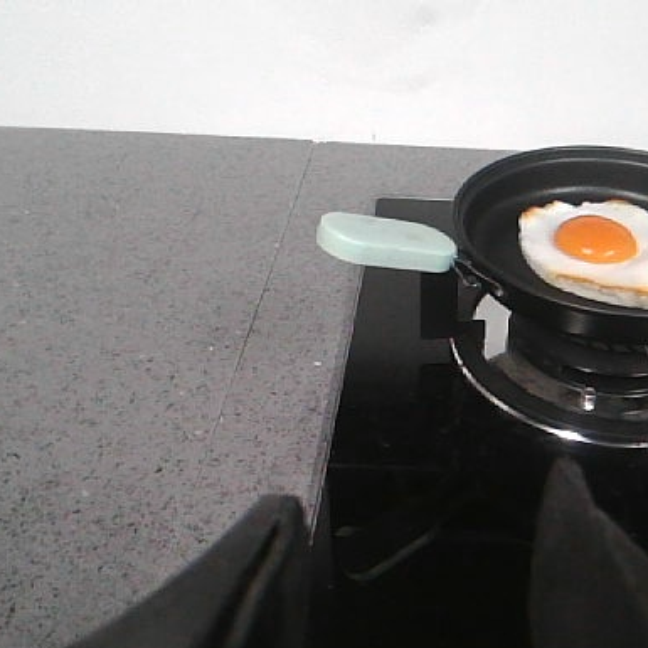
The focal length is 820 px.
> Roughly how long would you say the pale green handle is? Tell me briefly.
Estimated 2.4in.
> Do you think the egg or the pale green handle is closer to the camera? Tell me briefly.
Should be the pale green handle.
